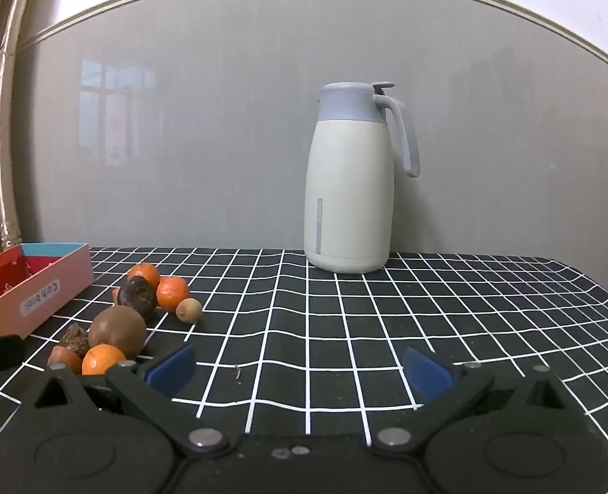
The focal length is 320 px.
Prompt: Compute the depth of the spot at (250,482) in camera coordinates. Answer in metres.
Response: 0.041 m

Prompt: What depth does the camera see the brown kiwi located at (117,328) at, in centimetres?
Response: 21.9 cm

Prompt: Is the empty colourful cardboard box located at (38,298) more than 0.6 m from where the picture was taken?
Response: No

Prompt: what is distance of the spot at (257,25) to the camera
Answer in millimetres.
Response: 465 mm

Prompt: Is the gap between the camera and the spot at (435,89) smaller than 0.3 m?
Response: No

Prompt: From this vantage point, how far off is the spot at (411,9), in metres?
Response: 0.445 m

